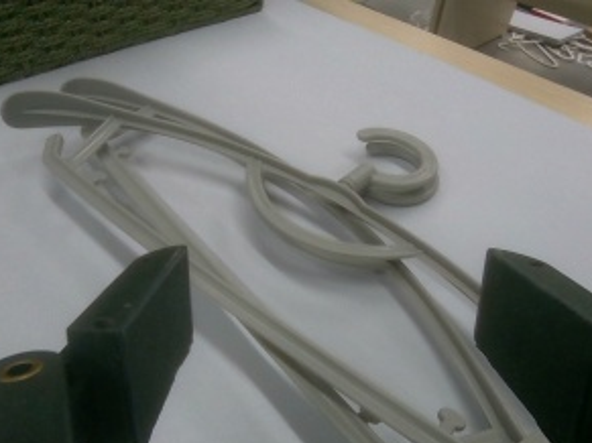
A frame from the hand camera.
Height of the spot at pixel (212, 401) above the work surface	0.0 cm
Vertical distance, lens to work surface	19.4 cm
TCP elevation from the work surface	10.7 cm
